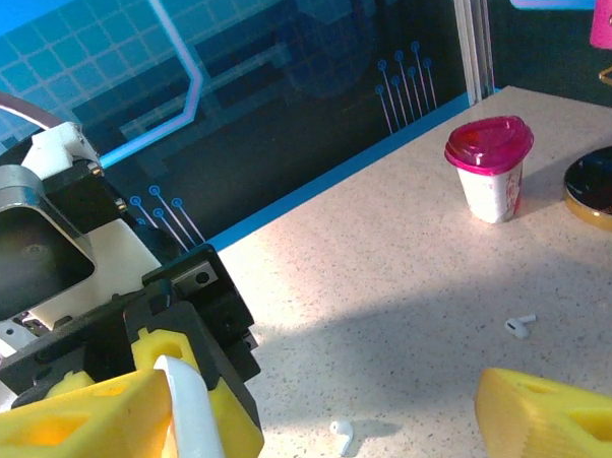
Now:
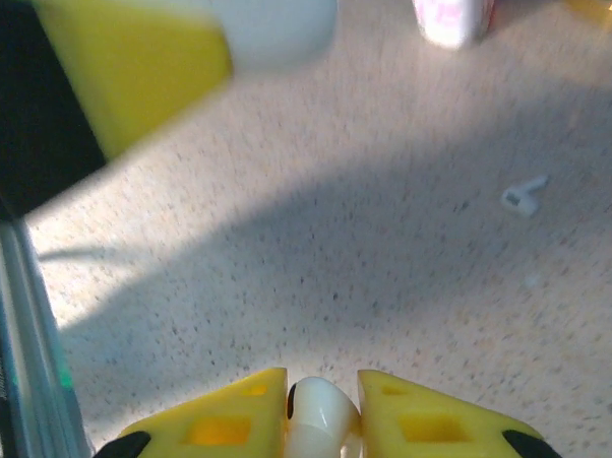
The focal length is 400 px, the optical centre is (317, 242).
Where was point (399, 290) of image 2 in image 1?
[433, 374]
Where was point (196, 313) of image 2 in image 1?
[300, 371]
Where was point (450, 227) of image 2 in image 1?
[471, 339]
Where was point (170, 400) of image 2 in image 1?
[277, 423]
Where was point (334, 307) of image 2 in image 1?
[390, 379]
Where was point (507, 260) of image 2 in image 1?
[505, 364]
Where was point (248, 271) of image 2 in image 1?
[337, 349]
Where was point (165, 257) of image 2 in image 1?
[282, 333]
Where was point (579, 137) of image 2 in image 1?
[563, 292]
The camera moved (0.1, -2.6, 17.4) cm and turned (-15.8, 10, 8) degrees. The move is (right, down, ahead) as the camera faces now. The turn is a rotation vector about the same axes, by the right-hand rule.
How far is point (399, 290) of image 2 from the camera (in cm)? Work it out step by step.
In image 1: (433, 374)
Lens distortion: small
Corrected for the turn = (433, 374) rotated by (15.8, -10, -8) degrees = (365, 246)
Parallax in y = 246 - 290 = -44 px
Pixels from centre = 246 - 242 = 4 px
Depth = (focal length * move down - pixels from centre * move ahead) / parallax = (400 * (-2.6) - 4 * 17.4) / (-44) = (-1040 - 69.6) / (-44) = -1109.6 / (-44) = 25.2 cm
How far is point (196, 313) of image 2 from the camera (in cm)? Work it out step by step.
In image 1: (300, 371)
Lens distortion: small
Corrected for the turn = (300, 371) rotated by (15.8, -10, -8) degrees = (241, 264)
Parallax in y = 264 - 313 = -49 px
Pixels from centre = 264 - 242 = 22 px
Depth = (focal length * move down - pixels from centre * move ahead) / parallax = (400 * (-2.6) - 22 * 17.4) / (-49) = (-1040 - 382.8) / (-49) = -1422.8 / (-49) = 29.0 cm
